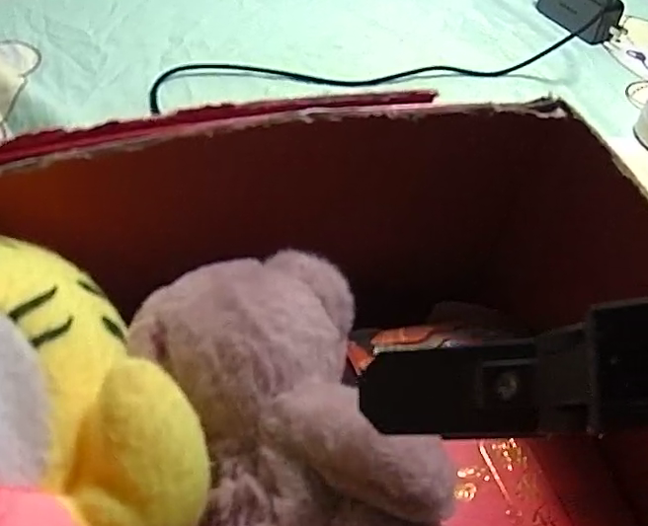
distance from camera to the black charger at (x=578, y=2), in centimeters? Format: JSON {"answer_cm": 59.2}
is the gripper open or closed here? it's hard to tell, since only one black part of it is clearly in view.
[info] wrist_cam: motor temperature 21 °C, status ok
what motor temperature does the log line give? 21 °C
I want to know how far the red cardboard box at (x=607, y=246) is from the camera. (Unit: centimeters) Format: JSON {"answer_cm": 24.3}
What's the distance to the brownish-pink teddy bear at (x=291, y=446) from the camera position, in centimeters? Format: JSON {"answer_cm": 16.3}
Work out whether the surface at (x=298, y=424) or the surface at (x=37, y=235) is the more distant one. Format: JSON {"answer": "surface at (x=37, y=235)"}
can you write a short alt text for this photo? soft toys sit in an open red box on a pale green cloth, with a black gripper part reaching in from the right.
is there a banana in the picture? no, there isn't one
